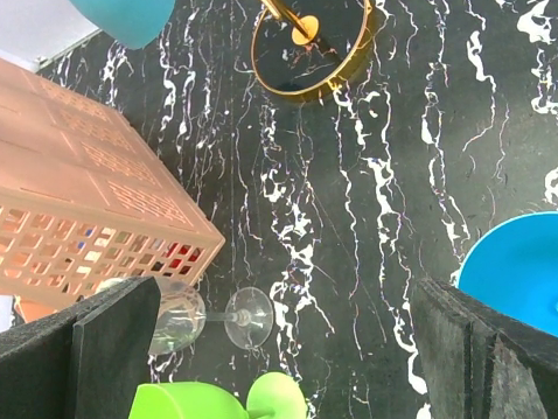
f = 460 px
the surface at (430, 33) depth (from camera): 46.0 centimetres
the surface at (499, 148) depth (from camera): 39.5 centimetres
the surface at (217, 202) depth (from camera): 57.9 centimetres
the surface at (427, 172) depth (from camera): 42.9 centimetres
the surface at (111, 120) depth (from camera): 68.0 centimetres
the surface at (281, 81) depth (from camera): 53.8 centimetres
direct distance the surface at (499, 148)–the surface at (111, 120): 52.4 centimetres
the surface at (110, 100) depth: 77.1 centimetres
